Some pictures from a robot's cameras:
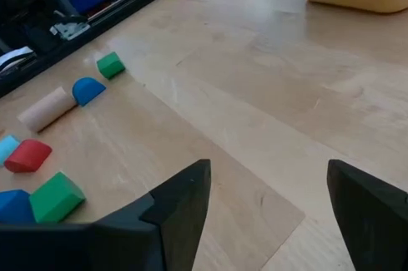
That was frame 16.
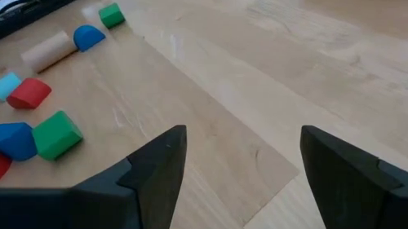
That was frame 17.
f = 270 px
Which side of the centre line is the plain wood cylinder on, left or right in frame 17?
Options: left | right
left
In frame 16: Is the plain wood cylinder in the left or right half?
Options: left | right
left
